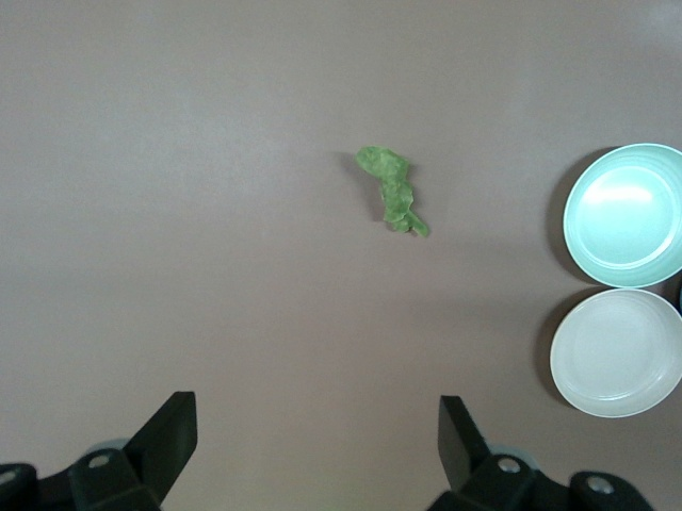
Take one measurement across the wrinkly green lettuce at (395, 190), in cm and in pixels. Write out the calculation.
Physical span ≈ 13.1 cm
Edges: (374, 145), (414, 230)
Span in the image = sqrt((414 - 374)^2 + (230 - 145)^2) = 94 px
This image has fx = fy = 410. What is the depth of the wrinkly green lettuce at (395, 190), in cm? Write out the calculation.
Distance from the camera = focal length * physical span / span in the image = 410 * 13.1 / 94 = 57.1 cm
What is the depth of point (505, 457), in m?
0.108
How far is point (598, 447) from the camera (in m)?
0.640
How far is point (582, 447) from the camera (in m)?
0.640
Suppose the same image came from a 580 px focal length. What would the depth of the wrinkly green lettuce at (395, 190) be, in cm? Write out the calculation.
Distance from the camera = focal length * physical span / span in the image = 580 * 13.1 / 94 = 80.8 cm
